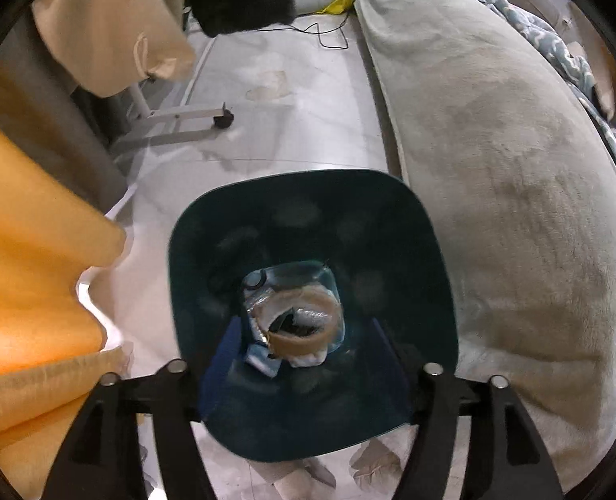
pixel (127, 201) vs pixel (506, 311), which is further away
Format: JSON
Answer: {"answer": "pixel (127, 201)"}
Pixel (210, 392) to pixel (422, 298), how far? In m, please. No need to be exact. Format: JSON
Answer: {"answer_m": 0.21}
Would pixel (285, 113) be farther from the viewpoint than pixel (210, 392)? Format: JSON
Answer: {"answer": true}
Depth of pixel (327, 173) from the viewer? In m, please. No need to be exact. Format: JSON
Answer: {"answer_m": 0.20}
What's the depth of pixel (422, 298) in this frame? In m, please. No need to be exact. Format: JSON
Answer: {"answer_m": 0.23}
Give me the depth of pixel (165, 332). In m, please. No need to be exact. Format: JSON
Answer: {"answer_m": 0.40}
